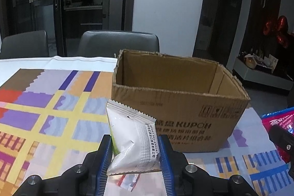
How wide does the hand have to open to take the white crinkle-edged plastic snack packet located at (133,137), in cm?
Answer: 3.1 cm
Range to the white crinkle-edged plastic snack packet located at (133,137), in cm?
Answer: 10.3 cm
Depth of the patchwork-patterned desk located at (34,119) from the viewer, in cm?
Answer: 34.3 cm
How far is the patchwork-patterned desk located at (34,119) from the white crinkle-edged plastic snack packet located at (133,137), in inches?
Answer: 13.8 in
